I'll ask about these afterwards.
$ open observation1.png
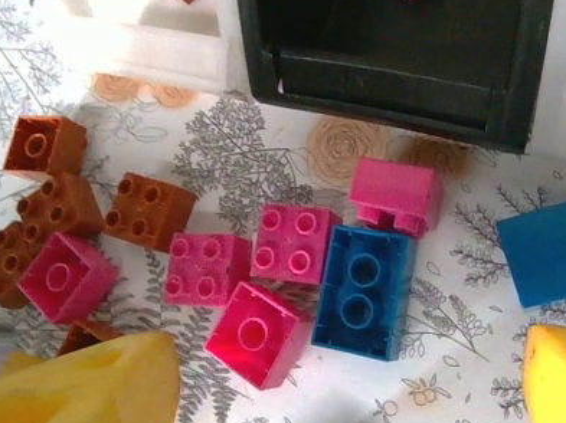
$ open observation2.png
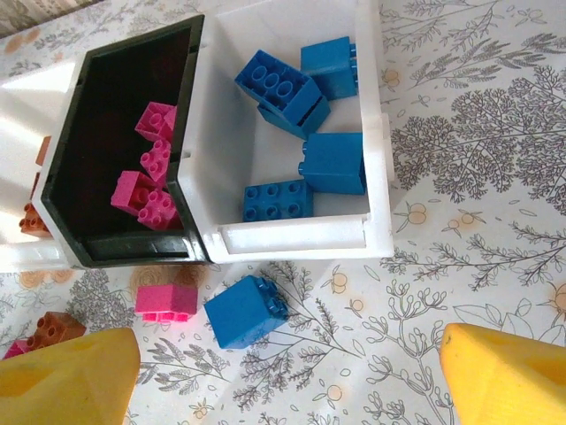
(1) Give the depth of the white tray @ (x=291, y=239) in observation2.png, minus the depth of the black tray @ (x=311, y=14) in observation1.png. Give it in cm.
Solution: -5.3 cm.
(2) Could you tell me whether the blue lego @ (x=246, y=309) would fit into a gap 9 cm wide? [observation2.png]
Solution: Yes.
